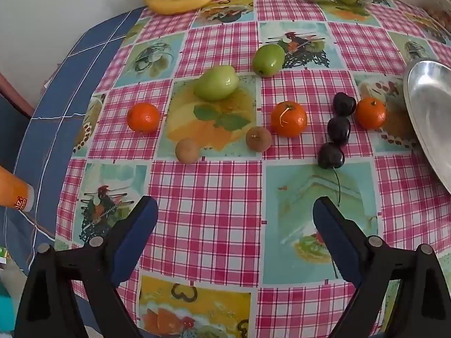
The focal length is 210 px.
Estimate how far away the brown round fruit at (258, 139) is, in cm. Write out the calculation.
Physical size ≈ 2.5 cm
Edges: (245, 139), (272, 139)
Apparent size = 272 − 245 = 27 px
Distance from the camera = focal length × physical size / apparent size = 210 × 2.5 / 27 = 19.4 cm
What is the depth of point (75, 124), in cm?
28.6
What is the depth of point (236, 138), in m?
0.223
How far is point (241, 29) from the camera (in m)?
0.310
